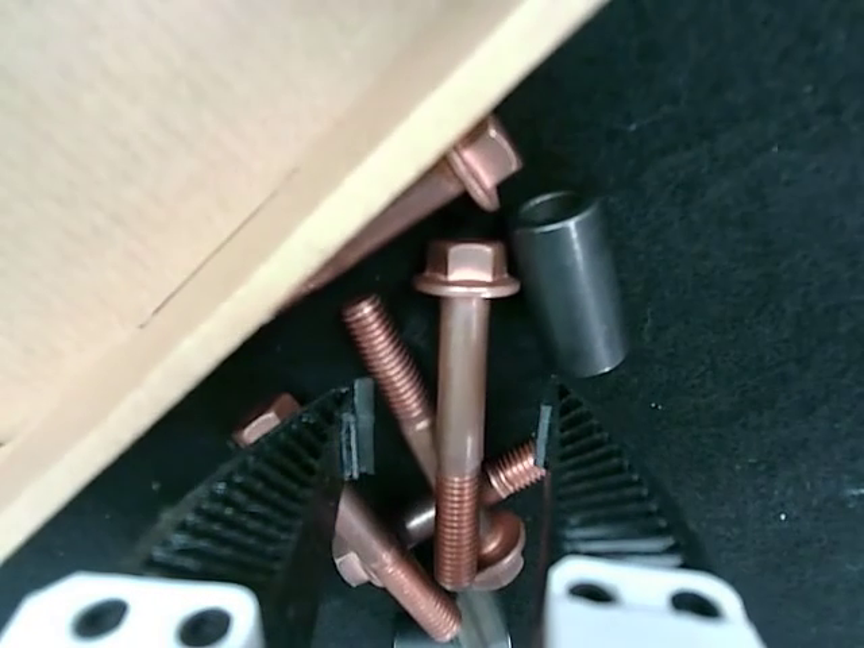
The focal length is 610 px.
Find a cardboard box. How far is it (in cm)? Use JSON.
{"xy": [204, 177], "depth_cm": 11.6}
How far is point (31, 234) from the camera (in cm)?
12.1
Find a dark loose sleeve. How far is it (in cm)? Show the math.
Location: (574, 284)
Edge pixels: (549, 193), (590, 375)
Size in pixels = √((590 − 549)² + (375 − 193)²) = 187 px
Real size ≈ 3.9 cm
Depth = focal length × real size ÷ size in pixels = 610 × 3.9 ÷ 187 = 12.7 cm
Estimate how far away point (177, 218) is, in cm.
12.0
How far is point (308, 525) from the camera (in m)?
0.10
